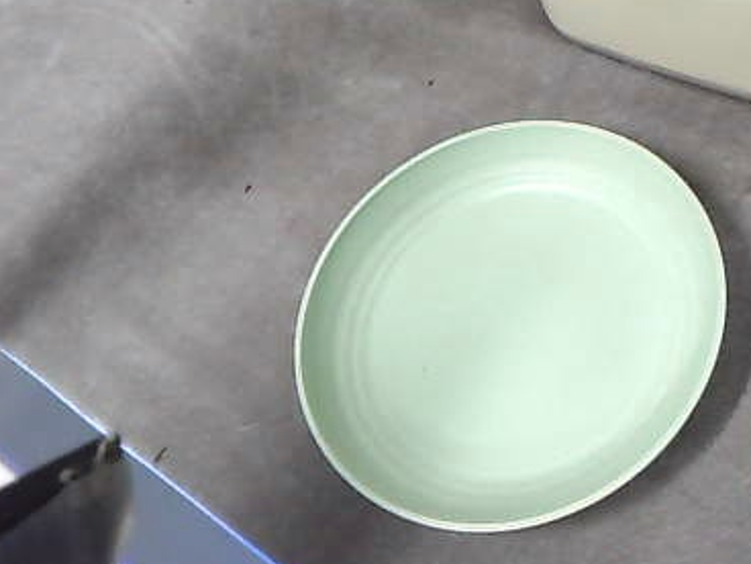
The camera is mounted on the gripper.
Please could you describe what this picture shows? The picture shows an empty, light green round dish on a mottled grey surface, with a cream-coloured object partly visible at the top right and a dark gripper part beside a blue-edged area at the lower left.
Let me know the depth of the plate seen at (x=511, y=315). 16.7 inches
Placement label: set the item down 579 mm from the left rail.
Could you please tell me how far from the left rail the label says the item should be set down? The label says the item should be set down 579 mm from the left rail.
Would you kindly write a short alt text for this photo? A pale green round dish rests on a grey surface, with part of a dark gripper at the lower left.
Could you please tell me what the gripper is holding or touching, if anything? Nothing that can be seen
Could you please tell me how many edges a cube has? Twelve edges
